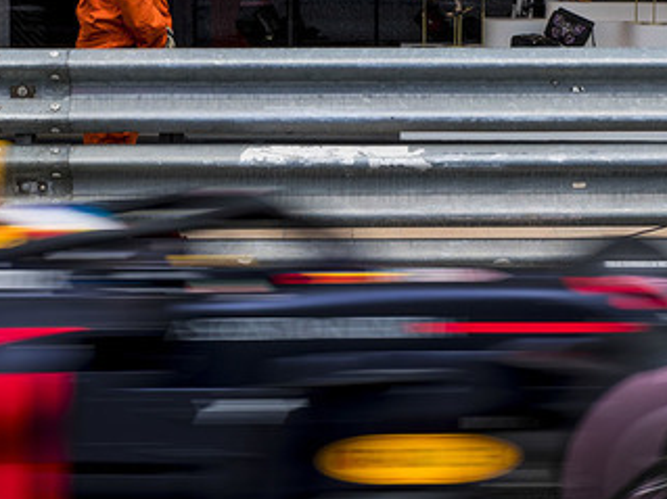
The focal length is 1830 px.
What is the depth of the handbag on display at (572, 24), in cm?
1119.5
